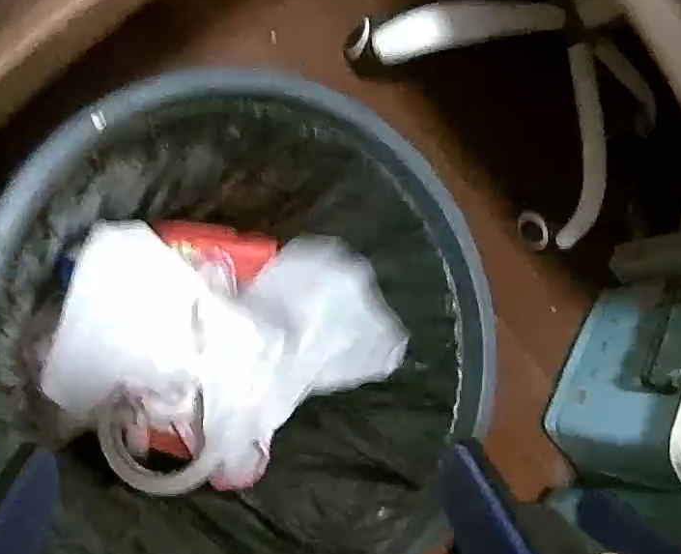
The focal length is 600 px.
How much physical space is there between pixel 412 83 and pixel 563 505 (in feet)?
1.913

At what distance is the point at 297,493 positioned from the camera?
1.224 feet

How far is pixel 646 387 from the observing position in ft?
2.180

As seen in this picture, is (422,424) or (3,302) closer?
(3,302)

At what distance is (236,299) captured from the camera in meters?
0.408

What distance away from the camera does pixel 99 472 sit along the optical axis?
363 millimetres

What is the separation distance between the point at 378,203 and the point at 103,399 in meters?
0.227

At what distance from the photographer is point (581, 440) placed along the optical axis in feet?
2.371

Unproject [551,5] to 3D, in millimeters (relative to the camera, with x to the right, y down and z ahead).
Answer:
(287, -352, 691)

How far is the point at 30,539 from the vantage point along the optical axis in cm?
8.6

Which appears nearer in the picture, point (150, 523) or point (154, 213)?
point (150, 523)

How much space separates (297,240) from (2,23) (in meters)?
0.238

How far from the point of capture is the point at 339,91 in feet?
2.171

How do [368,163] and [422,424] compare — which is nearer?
[368,163]

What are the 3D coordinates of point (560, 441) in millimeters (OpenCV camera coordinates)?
(314, 224, 772)

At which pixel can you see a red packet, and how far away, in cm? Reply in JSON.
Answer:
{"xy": [215, 248], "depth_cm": 41.6}

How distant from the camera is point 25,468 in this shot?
91 millimetres

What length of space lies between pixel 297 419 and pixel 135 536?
0.171m
